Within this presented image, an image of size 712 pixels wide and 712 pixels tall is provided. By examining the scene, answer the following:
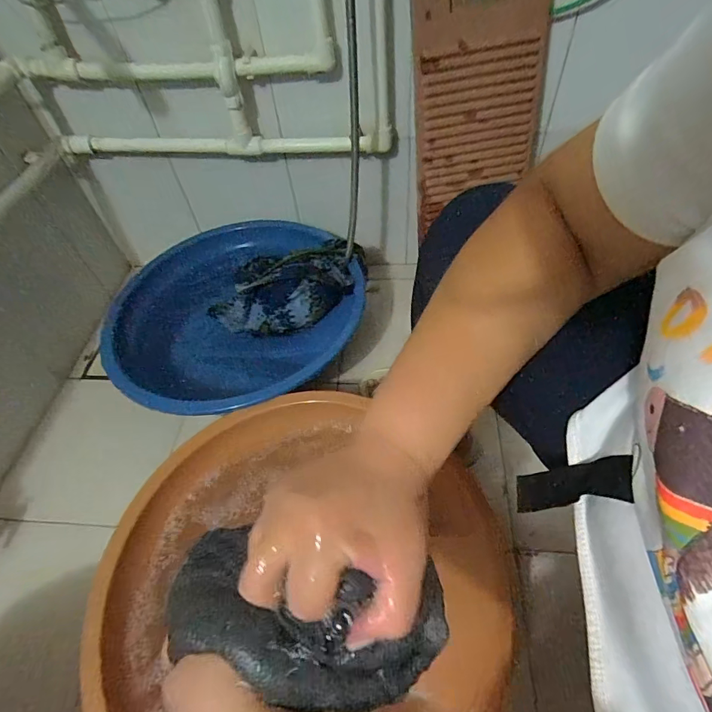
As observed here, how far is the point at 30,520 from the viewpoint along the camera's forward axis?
74.4cm

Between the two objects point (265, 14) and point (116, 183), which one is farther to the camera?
point (116, 183)

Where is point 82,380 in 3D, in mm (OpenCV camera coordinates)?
(-612, 54, 954)

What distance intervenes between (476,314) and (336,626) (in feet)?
0.60

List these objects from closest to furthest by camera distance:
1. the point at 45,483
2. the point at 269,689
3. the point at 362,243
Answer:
1. the point at 269,689
2. the point at 45,483
3. the point at 362,243

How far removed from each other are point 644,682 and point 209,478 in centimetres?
55.8

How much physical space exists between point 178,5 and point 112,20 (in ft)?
0.41

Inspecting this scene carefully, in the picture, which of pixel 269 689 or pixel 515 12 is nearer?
pixel 269 689

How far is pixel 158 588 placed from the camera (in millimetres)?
566

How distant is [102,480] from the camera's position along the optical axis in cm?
82.5

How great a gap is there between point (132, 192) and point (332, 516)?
1101mm

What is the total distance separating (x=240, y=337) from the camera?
81.8 centimetres

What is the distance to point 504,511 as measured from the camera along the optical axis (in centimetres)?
68.8

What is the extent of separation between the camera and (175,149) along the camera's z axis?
2.784 feet

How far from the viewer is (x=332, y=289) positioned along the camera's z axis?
2.552 feet

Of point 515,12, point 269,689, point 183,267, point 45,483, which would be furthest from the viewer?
point 183,267

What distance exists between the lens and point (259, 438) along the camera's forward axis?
0.67 meters

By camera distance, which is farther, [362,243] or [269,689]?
[362,243]

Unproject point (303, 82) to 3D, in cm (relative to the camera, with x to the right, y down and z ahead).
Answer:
(-9.6, -50.3, 78.2)

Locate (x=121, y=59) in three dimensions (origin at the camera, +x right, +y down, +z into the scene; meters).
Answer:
(-0.414, -0.524, 0.753)

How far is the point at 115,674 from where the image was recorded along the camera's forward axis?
491 millimetres

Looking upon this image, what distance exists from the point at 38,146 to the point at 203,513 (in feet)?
2.66

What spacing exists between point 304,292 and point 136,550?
0.47 meters
